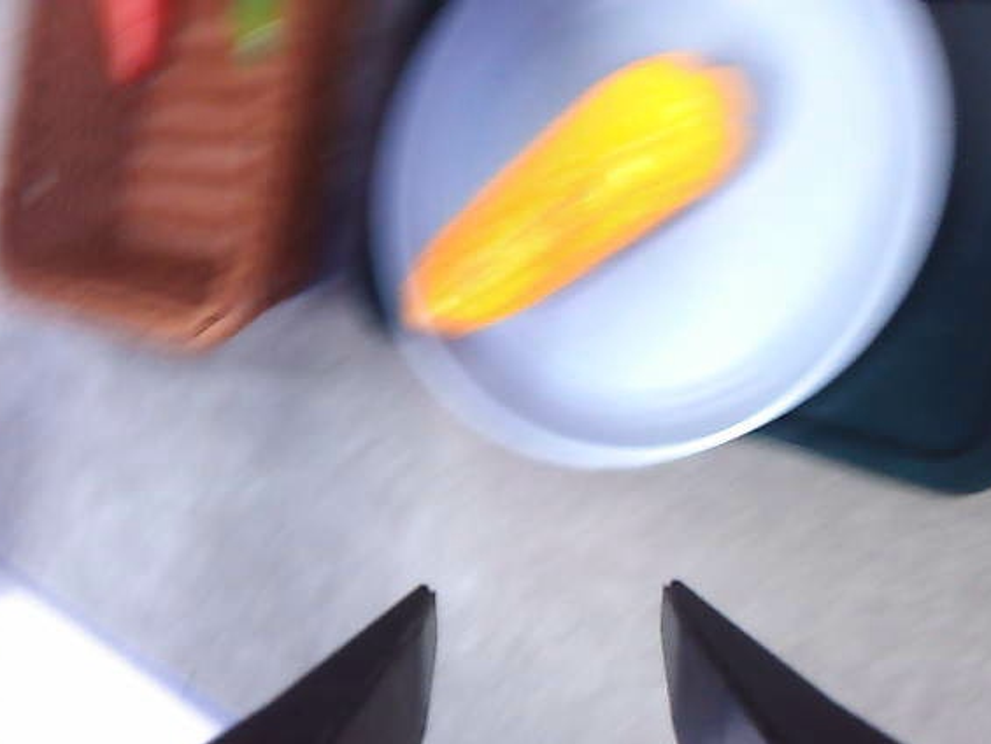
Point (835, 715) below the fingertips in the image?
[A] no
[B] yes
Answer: B
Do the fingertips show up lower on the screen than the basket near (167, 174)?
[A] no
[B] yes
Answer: B
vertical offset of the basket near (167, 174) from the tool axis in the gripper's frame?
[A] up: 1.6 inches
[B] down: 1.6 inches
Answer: A
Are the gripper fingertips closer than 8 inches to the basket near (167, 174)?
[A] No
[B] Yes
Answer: A
